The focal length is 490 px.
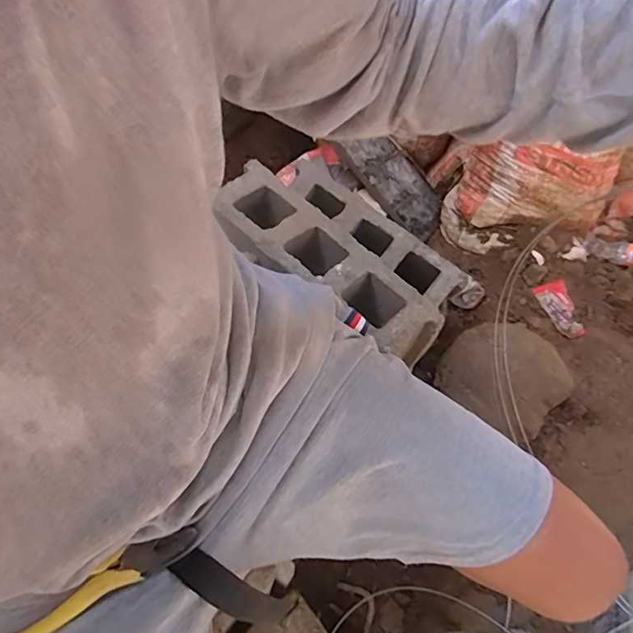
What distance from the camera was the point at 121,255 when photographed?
0.255 meters

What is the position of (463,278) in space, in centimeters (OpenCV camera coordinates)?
(28.3, -7.3, 93.5)

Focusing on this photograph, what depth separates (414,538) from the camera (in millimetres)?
450

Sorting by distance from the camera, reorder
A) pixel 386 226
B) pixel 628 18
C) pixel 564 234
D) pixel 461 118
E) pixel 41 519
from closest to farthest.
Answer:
pixel 628 18, pixel 41 519, pixel 461 118, pixel 386 226, pixel 564 234

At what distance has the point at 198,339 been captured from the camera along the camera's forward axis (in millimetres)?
320

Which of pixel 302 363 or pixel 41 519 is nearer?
pixel 41 519

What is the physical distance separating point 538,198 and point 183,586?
1018 mm

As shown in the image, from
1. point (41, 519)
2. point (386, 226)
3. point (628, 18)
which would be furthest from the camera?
point (386, 226)

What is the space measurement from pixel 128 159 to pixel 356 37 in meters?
0.155

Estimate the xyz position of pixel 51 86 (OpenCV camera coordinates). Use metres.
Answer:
(-0.094, -0.082, 0.177)

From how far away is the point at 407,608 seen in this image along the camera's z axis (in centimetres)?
80.4

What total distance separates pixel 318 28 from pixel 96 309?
7.85 inches

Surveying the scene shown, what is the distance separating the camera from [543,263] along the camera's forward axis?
109.5 centimetres

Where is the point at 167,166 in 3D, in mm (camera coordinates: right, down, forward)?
(-70, -71, 233)

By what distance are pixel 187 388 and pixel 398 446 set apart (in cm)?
19.2

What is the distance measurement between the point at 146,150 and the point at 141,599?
320 millimetres

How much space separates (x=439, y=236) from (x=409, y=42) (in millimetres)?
940

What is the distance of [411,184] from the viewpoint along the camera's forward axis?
1223 millimetres

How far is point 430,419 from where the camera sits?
42.8 centimetres

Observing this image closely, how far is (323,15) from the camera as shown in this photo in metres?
0.270

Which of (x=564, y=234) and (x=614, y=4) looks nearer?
(x=614, y=4)

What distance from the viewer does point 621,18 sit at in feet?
0.787

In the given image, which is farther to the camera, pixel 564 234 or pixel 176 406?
pixel 564 234
